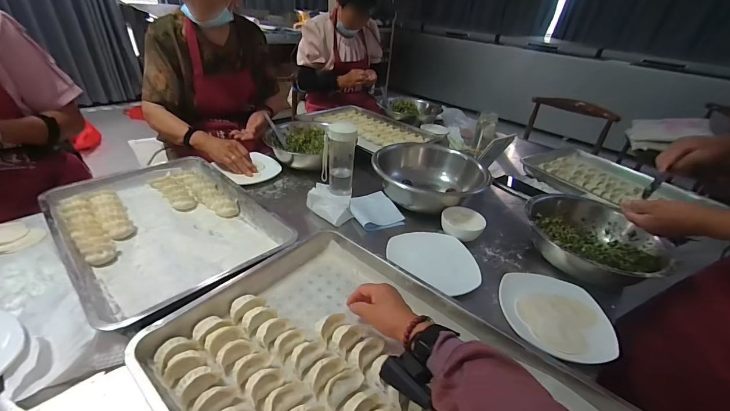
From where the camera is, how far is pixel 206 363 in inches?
17.77

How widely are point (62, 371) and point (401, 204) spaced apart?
0.68 meters

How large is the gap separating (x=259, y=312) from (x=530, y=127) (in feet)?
6.81

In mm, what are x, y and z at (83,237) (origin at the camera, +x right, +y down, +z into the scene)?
(-555, 63, 635)

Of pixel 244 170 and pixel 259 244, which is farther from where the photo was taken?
pixel 244 170

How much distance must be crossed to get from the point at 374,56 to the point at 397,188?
121.6 centimetres

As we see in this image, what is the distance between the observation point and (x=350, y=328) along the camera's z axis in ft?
1.65

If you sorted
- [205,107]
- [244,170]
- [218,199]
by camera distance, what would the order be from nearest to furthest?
1. [218,199]
2. [244,170]
3. [205,107]

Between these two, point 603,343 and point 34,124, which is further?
point 34,124

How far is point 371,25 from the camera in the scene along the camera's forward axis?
1717 mm

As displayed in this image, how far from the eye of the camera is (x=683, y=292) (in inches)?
23.79

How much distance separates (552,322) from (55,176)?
121.8 cm

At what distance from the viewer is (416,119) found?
4.715 ft

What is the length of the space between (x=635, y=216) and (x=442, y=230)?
362 mm

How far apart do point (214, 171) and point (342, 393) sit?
673mm

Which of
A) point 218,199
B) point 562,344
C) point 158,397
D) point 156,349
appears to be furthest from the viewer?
point 218,199

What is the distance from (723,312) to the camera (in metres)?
0.51

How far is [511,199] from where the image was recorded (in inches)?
38.82

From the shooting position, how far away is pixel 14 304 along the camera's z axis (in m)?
0.51

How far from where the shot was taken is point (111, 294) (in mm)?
545

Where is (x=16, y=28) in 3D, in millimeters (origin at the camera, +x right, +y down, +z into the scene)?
(-817, -416, 757)

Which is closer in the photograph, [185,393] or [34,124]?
[185,393]

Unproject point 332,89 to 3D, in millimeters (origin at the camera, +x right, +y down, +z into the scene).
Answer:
(-176, -637, 1768)
